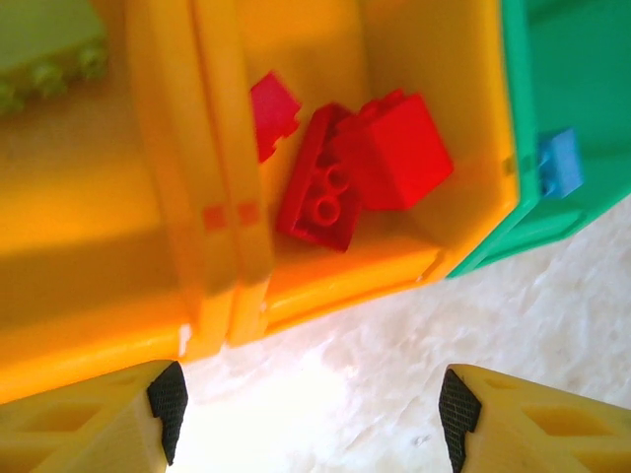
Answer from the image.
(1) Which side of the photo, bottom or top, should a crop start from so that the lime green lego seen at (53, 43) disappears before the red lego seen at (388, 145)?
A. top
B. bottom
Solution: A.
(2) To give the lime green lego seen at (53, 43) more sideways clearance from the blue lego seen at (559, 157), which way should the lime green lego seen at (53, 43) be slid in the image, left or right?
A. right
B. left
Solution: B.
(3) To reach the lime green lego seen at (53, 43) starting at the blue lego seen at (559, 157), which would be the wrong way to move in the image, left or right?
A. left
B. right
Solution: B.
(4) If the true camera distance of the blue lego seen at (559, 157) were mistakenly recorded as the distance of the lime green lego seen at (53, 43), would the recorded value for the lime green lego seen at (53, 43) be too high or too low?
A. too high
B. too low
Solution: A.
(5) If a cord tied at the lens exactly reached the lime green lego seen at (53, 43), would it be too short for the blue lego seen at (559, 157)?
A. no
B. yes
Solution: B.
